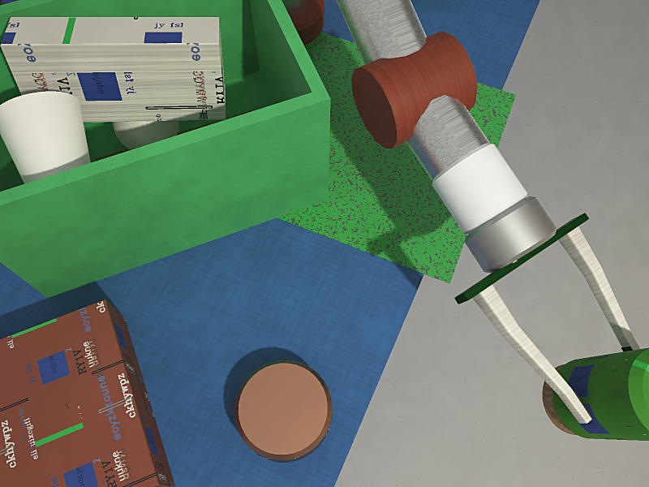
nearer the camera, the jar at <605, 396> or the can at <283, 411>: jar
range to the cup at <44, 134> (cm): 47.3
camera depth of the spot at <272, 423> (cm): 50.2
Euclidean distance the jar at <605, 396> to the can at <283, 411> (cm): 25.3
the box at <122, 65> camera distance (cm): 49.9
